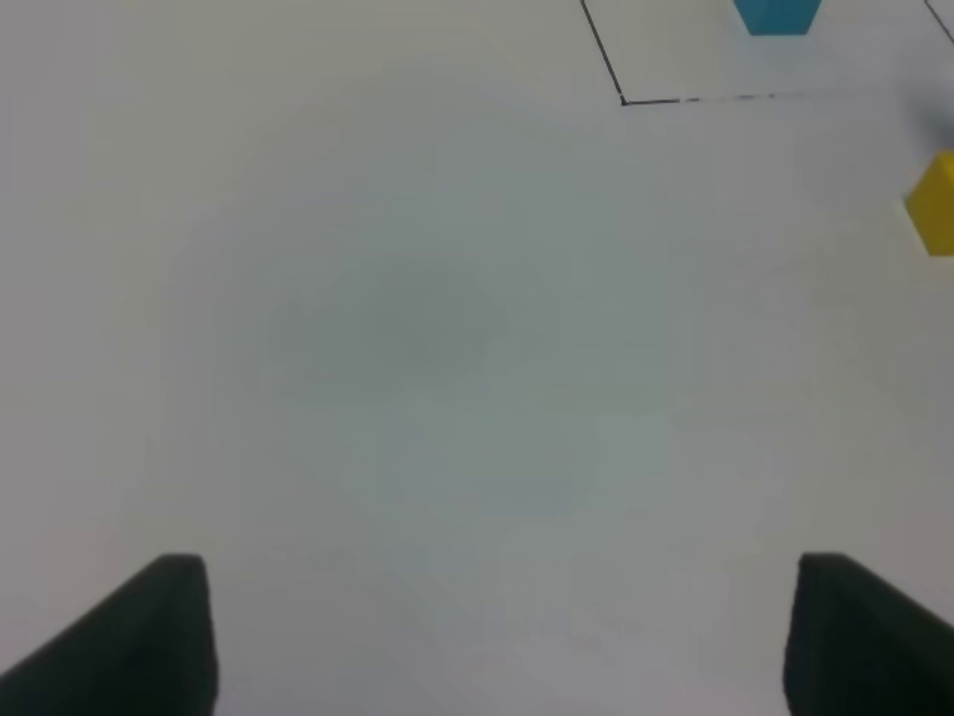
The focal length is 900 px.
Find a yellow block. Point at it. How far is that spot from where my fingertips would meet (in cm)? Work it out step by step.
Where the fingertips would meet: at (509, 584), depth ≈ 12.4 cm
Yellow block: at (932, 200), depth ≈ 46.7 cm
Ahead = object depth - fingertip depth = 46.7 - 12.4 = 34.3 cm
Right of the fingertips ≈ 22.5 cm
Down from the fingertips ≈ -11.3 cm
Straight-line distance = sqrt(ahead^2 + right^2 + down^2) = sqrt(34.3^2 + 22.5^2 + (-11.3)^2) = 42.5 cm
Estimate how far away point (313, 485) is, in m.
0.376
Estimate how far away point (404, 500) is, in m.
0.376
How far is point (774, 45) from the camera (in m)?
0.566
